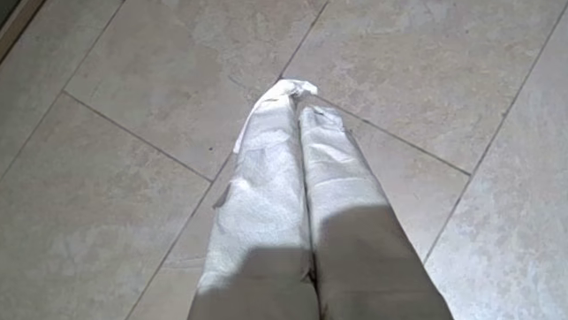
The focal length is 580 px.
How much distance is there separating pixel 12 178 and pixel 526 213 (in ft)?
2.788

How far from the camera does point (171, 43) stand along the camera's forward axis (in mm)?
1030

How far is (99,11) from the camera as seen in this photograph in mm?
1075

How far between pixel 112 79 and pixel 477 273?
689 mm

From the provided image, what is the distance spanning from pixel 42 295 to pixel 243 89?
0.480 meters

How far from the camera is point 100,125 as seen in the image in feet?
3.310

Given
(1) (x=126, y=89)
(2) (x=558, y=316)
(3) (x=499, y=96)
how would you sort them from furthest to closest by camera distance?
(1) (x=126, y=89) → (3) (x=499, y=96) → (2) (x=558, y=316)

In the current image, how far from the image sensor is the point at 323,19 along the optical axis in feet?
3.259

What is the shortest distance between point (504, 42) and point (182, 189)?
1.863 ft

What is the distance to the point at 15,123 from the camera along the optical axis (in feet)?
3.405

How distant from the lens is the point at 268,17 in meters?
1.011

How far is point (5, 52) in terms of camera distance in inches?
42.73

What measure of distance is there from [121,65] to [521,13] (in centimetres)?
68.5

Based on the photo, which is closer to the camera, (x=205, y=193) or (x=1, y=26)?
(x=205, y=193)

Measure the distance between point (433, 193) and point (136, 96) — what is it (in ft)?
1.733

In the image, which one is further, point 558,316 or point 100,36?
point 100,36

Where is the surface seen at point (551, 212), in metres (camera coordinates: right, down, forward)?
(0.381, 0.075, 0.855)

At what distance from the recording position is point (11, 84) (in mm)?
1064

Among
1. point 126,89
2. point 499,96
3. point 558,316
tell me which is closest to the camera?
point 558,316

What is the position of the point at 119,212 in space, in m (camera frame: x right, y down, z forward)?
(-0.278, 0.088, 0.955)

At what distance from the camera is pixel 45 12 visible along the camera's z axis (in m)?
1.099

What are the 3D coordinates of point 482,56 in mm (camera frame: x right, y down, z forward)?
(312, -165, 933)
